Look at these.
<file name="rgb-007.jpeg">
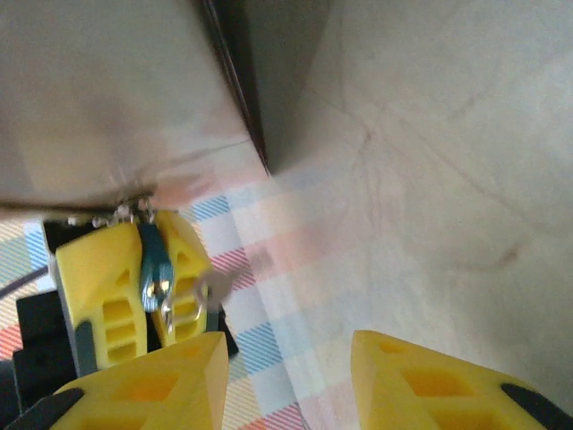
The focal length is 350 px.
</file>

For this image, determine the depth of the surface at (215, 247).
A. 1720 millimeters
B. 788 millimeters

B.

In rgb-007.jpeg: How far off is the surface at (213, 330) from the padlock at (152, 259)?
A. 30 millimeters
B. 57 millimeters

B.

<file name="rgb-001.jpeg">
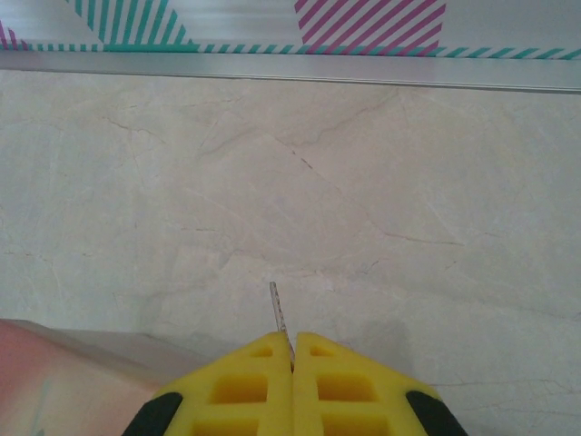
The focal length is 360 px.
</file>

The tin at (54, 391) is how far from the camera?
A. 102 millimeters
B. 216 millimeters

A.

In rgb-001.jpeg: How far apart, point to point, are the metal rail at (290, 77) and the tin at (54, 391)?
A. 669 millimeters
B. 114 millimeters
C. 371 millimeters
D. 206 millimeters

D.

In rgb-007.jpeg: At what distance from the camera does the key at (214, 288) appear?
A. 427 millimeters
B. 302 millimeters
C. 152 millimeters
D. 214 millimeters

C.

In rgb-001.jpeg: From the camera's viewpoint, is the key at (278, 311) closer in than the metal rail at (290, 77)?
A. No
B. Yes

B.

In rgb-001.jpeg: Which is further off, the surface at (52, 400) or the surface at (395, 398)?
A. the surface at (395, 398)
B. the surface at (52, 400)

B.

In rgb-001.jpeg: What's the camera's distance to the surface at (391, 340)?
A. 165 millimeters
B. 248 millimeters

A.

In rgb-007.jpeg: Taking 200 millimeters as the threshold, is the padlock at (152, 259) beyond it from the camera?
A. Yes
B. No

B.

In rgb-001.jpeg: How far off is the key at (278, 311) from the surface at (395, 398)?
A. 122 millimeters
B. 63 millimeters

A.

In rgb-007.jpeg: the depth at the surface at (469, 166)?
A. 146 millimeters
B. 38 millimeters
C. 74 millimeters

C.

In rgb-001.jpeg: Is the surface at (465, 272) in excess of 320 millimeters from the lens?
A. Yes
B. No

B.

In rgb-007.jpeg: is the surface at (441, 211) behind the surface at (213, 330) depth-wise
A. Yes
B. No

B.

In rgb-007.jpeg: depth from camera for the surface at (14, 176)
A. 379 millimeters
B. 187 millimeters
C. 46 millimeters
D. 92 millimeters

D.

